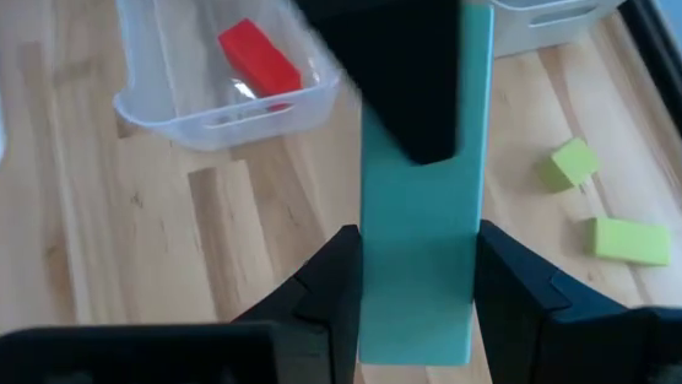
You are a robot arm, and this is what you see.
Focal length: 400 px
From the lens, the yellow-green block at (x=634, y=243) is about 30.4 cm away.
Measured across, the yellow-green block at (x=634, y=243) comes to 3.1 cm.
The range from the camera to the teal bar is 9.3 cm.
